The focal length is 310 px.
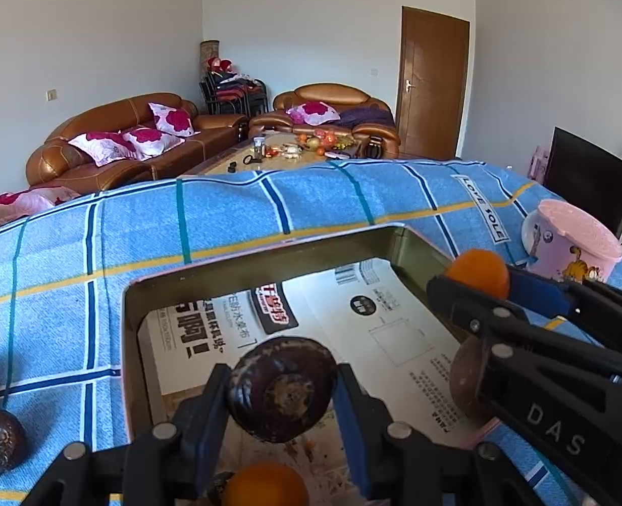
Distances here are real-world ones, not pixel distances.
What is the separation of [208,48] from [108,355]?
4.500 metres

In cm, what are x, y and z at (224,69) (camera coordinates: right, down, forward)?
(-101.2, -237.7, 333.3)

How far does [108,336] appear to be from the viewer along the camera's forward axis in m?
0.167

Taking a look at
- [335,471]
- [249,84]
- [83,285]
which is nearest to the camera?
[335,471]

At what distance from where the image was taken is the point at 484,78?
2906 millimetres

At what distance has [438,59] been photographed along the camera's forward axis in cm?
322.7

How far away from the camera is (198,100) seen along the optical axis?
356.9cm

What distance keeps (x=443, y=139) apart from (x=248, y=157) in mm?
3247

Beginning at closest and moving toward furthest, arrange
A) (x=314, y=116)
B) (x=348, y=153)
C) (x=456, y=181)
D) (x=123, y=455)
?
(x=123, y=455) < (x=456, y=181) < (x=348, y=153) < (x=314, y=116)

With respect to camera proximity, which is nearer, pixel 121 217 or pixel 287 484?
pixel 287 484

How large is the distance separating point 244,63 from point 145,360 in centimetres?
436.9

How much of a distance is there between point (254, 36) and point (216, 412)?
4453 mm

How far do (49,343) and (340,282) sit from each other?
219mm

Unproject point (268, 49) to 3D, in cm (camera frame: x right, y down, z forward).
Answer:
(-48.0, -272.0, 343.3)

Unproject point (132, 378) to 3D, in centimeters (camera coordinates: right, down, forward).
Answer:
(-7.9, 5.4, 11.2)

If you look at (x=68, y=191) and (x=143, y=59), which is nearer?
(x=68, y=191)

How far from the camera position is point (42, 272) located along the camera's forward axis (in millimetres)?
175

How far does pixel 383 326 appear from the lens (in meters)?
0.200

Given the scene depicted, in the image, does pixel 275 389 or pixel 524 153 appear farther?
pixel 524 153

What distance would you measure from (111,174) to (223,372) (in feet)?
6.203

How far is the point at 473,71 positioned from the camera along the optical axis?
316.7 centimetres

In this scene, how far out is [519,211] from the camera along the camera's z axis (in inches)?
13.06

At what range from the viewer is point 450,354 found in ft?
0.592
